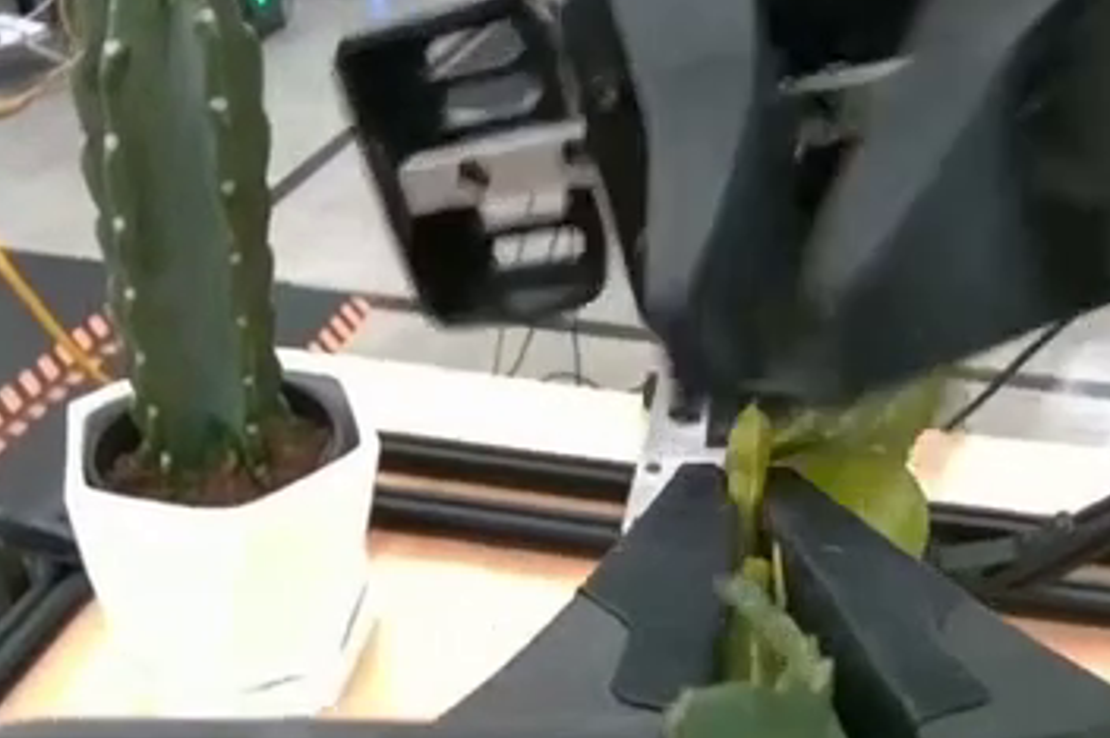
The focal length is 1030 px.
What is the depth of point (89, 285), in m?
2.694
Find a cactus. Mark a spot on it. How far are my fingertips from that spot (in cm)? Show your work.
Where the fingertips would meet: pixel (739, 528), depth ≈ 11.0 cm
Cactus: pixel (171, 70), depth ≈ 34.9 cm
Ahead = object depth − fingertip depth = 34.9 − 11.0 = 23.9 cm
Right of the fingertips ≈ -17.3 cm
Down from the fingertips ≈ -11.5 cm
Distance = √(ahead² + right² + down²) = √(23.9² + (-17.3)² + (-11.5)²) = 31.7 cm
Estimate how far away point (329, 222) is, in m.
3.044
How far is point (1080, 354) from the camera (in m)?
2.565
